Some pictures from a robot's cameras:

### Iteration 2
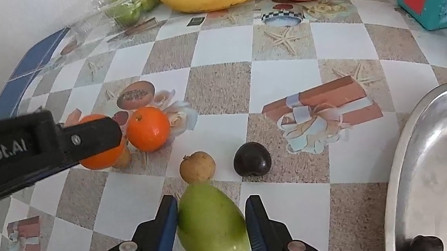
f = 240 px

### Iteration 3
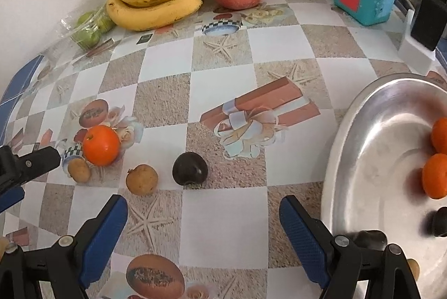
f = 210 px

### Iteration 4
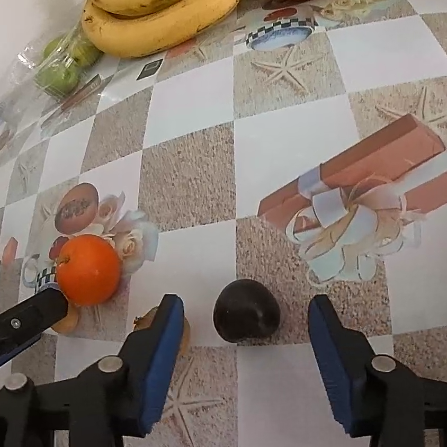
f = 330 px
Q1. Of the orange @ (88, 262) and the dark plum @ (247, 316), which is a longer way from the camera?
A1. the orange


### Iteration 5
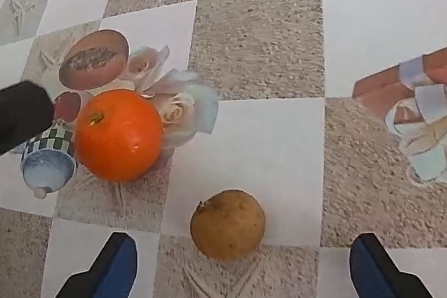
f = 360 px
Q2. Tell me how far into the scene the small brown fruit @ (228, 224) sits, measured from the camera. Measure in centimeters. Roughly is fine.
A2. 12cm

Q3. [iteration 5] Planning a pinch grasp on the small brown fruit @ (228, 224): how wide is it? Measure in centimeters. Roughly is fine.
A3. 3cm

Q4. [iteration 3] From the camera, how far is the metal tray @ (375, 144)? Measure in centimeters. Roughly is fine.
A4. 13cm

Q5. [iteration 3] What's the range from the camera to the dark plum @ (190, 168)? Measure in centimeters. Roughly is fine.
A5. 15cm

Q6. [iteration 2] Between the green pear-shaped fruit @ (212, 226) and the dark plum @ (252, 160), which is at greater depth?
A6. the dark plum

